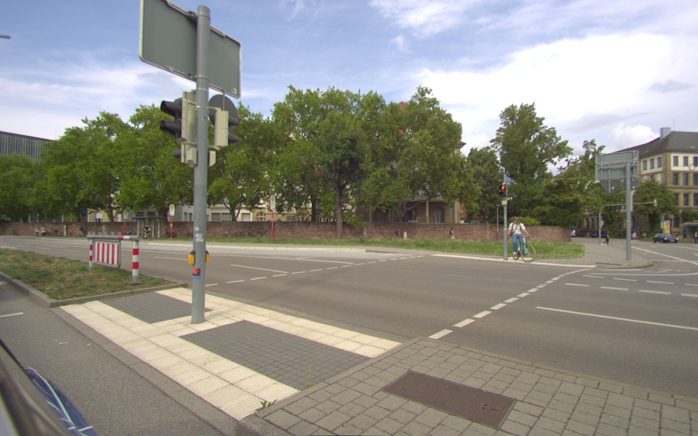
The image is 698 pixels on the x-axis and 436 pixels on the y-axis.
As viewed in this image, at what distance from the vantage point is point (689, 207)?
3077 inches

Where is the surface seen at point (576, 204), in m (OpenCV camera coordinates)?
(34.04, -1.76, 52.93)

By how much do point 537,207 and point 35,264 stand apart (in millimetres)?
63406

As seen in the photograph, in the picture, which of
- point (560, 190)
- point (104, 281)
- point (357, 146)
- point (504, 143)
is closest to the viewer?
point (104, 281)

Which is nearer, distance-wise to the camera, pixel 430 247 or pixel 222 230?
pixel 430 247

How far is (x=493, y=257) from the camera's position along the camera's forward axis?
16.4m

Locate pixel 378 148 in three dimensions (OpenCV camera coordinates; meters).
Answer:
(4.17, -7.80, 42.67)

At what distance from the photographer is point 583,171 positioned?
56.9 metres

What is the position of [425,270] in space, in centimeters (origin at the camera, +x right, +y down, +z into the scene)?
(259, 164, 1141)

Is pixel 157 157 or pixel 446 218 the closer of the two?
pixel 157 157

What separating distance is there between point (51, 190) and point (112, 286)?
5202 centimetres

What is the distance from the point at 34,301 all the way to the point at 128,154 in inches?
1797

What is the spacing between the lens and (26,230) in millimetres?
64866

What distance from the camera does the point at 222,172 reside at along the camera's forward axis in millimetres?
50924

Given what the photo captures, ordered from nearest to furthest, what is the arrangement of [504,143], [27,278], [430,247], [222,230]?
[27,278] → [430,247] → [222,230] → [504,143]

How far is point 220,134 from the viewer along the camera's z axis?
18.1 ft

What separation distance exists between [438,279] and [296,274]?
13.0 ft

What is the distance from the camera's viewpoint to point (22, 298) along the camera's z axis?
7.44 meters

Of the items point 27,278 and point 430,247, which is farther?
point 430,247

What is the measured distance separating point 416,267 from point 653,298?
6.34 m

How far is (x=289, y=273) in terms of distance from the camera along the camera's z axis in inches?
431

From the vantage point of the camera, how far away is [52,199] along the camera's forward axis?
50.5 m

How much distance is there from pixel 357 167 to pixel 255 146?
1131 inches
